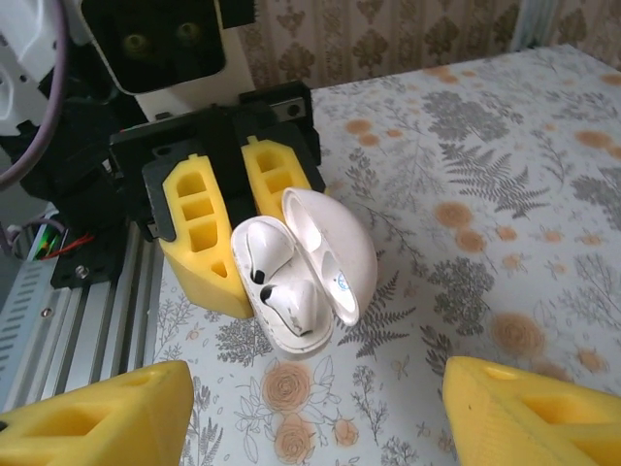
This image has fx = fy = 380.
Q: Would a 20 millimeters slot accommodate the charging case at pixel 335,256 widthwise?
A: nope
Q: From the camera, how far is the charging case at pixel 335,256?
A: 108 millimeters
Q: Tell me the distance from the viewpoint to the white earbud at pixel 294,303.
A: 109 millimeters
